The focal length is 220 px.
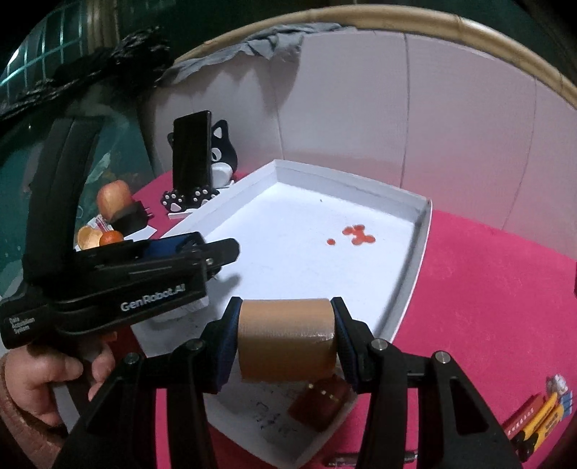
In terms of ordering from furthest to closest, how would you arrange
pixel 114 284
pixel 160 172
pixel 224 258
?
pixel 160 172 → pixel 224 258 → pixel 114 284

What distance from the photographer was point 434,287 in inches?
6.78

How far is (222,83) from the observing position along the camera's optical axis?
30.4 centimetres

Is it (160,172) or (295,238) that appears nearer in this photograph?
(295,238)

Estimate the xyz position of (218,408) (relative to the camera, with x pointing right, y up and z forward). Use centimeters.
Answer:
(-4.7, -11.6, 11.8)

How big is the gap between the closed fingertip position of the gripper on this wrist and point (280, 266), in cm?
8.4

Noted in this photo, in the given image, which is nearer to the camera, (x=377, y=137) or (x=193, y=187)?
(x=377, y=137)

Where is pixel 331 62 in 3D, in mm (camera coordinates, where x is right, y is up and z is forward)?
(60, 235, 214)

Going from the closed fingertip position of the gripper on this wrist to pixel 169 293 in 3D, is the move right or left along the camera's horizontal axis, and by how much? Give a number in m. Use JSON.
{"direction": "left", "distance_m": 0.058}

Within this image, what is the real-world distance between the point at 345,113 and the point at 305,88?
0.07 meters

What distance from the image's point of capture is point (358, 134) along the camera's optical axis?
0.27 metres

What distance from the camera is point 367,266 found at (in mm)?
199

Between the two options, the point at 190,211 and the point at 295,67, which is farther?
the point at 190,211

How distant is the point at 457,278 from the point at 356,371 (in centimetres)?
18.3

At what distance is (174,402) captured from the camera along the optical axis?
46mm

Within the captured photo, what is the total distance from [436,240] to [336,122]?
0.20 meters

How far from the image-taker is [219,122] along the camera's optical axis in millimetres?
311

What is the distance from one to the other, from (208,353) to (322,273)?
143 millimetres

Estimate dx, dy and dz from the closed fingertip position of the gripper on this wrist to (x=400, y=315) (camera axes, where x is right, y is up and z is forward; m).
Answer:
(0.076, -0.013, 0.001)

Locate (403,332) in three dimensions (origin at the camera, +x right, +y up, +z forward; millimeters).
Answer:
(94, -72, 149)

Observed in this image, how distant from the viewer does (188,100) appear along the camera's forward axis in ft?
1.17

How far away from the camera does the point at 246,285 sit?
202 millimetres

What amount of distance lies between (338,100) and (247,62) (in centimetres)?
16.0

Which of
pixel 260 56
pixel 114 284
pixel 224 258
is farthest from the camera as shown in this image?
pixel 260 56

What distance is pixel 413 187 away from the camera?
0.27 metres

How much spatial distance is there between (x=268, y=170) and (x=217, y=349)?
0.30 m

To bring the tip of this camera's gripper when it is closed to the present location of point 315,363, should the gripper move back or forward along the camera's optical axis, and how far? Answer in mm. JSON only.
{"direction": "back", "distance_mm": 37}
